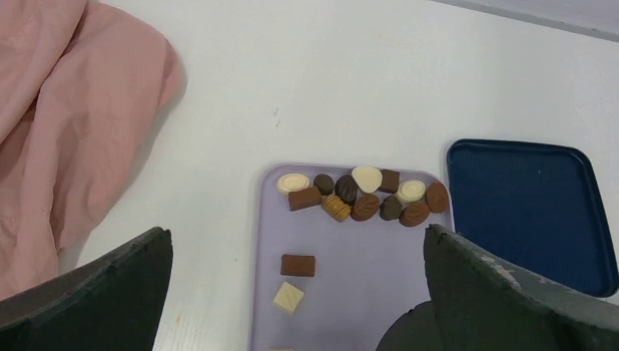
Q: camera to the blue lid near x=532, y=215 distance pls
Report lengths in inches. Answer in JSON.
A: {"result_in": 20.2}
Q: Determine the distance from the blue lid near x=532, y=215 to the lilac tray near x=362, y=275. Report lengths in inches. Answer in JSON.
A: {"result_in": 8.7}
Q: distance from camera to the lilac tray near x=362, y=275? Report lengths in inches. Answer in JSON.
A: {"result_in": 18.2}
